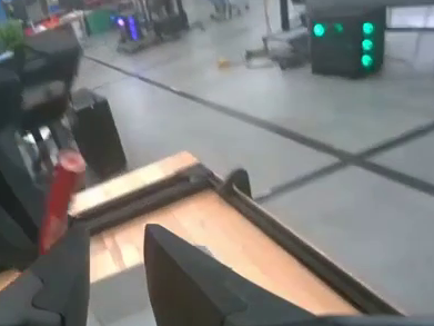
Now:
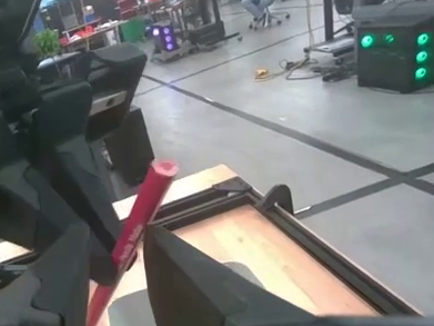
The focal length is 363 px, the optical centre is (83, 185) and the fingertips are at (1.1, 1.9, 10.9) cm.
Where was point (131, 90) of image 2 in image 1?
[69, 81]
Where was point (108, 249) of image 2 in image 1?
[33, 241]
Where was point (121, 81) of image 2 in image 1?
[59, 73]
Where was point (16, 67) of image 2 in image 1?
out of view
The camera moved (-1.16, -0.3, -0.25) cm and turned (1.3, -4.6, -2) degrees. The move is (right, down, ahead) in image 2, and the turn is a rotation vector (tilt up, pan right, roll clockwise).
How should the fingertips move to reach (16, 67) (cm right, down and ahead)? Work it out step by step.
Match in image 1: out of view, so can't triangulate
Depth by eye ~ 16.1 cm
Right of the camera = (x - centre x) * depth / focal length = (16 - 83) * 16.1 / 363 = -3.0 cm
Down from the camera = (y - centre y) * depth / focal length = (67 - 185) * 16.1 / 363 = -5.2 cm
From the fingertips = (right, down, depth) - fingertips = (-3.0, -5.2, 16.1) - (1.1, 1.9, 10.9) = (-4.1, -7.1, 5.2) cm
Would the fingertips close on that exact spot? no
